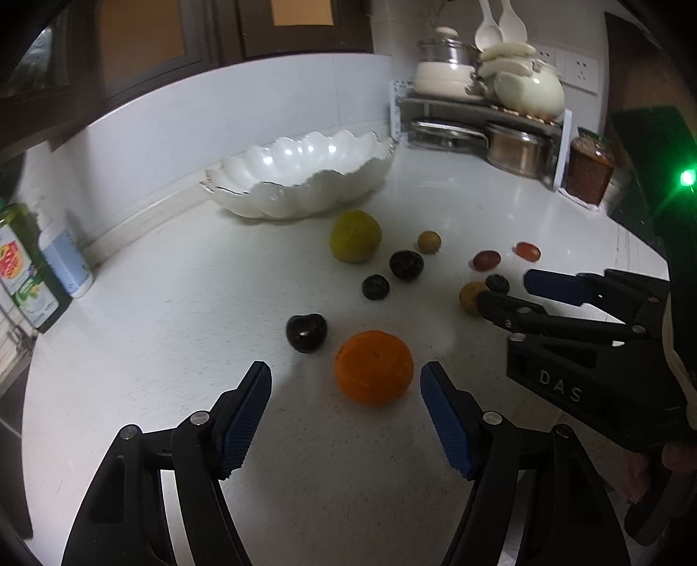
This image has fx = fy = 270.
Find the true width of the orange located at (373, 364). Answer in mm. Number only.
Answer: 43
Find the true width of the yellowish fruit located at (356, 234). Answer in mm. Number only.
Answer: 43
